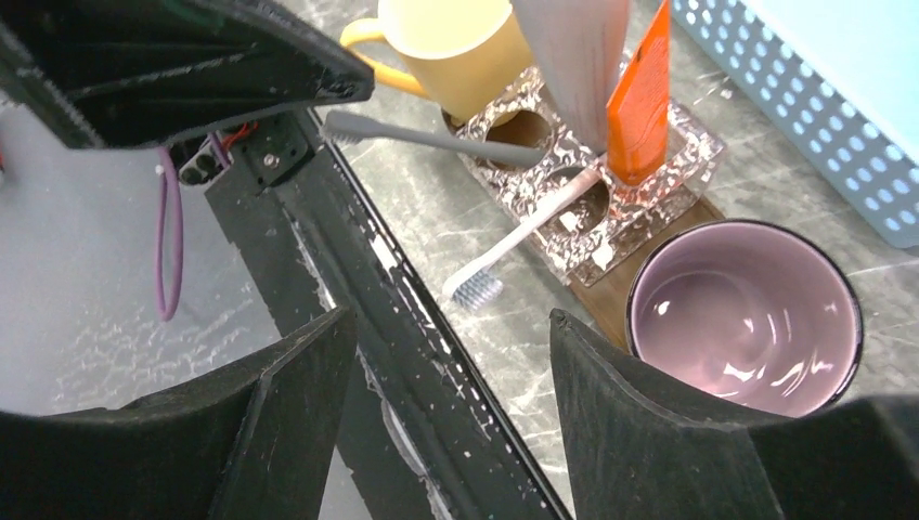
**Question:** For the next grasp on the toothbrush at (349,127), shift left or shift right?
**Answer:** That's left.

**Question:** At what distance from the camera does the toothbrush at (349,127) appear in m?
**Answer:** I'd estimate 0.209 m.

